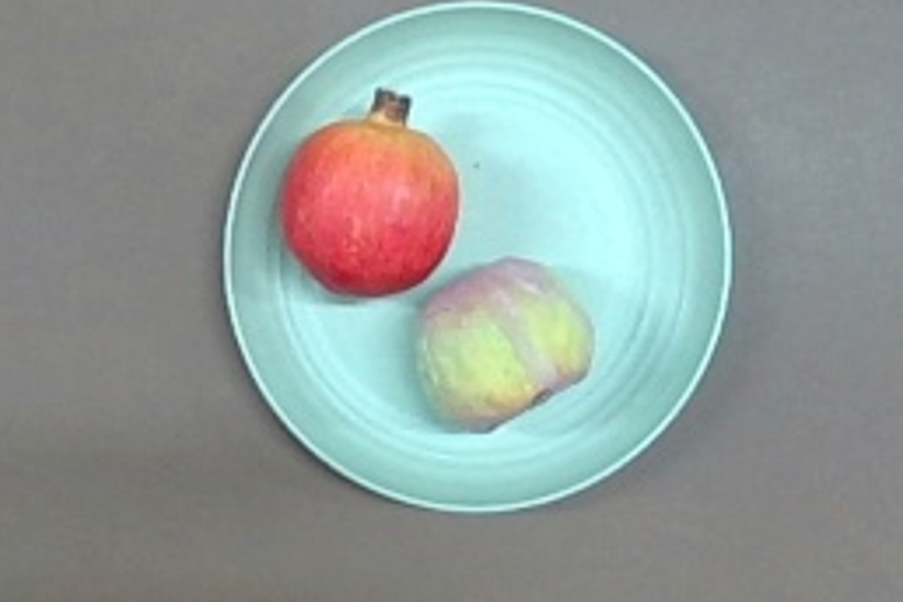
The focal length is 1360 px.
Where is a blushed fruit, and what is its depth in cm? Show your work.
Pixel: (372, 197)
Edges: (294, 255), (446, 154)
Apparent span = √((446 - 294)² + (255 - 154)²) = 182 px
Actual span ≈ 7.6 cm
Depth = focal length × actual span / apparent span = 1360 × 7.6 / 182 = 56.8 cm
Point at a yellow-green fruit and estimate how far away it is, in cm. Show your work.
Pixel: (505, 337)
Edges: (424, 382), (573, 298)
Apparent span = √((573 - 424)² + (382 - 298)²) = 171 px
Actual span ≈ 7.2 cm
Depth = focal length × actual span / apparent span = 1360 × 7.2 / 171 = 57.3 cm
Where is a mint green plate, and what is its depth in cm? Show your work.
Pixel: (582, 162)
Edges: (477, 1), (477, 509)
Apparent span = 509 - 1 = 508 px
Actual span ≈ 22.7 cm
Depth = focal length × actual span / apparent span = 1360 × 22.7 / 508 = 60.8 cm
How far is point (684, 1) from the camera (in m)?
0.610
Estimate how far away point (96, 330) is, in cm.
62.7
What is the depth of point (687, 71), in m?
0.614
